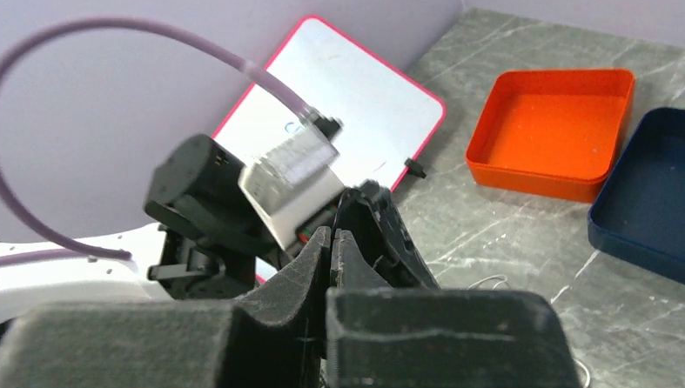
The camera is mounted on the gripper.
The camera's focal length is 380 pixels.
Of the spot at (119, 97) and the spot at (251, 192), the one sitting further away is the spot at (119, 97).
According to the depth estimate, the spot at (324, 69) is sixty-four centimetres from the camera.
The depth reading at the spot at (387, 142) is sixty-three centimetres.
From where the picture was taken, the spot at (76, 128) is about fifty-six centimetres away.
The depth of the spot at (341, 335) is three centimetres.
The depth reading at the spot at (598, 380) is thirty-nine centimetres.
